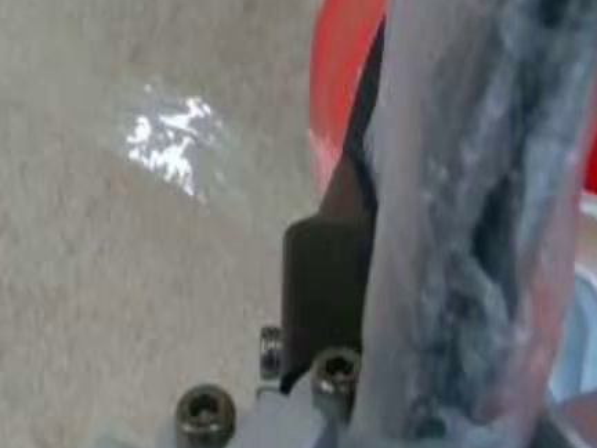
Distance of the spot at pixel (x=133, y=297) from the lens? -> 39.4 cm
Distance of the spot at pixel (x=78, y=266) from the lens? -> 39.5 cm
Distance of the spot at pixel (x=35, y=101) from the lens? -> 40.0 cm
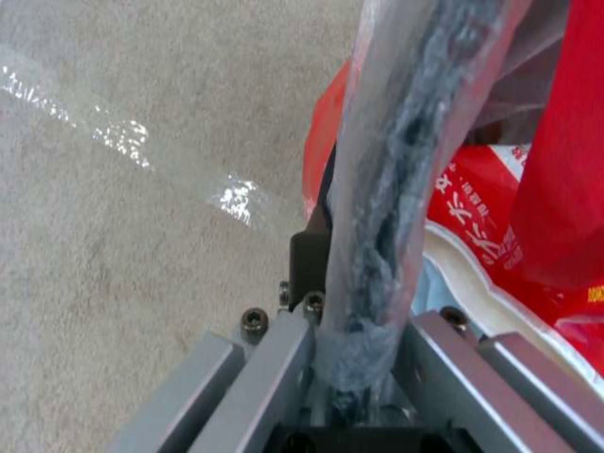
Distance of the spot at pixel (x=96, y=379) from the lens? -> 37.0 cm
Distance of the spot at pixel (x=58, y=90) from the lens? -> 40.1 cm
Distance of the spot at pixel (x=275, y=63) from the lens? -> 42.3 cm
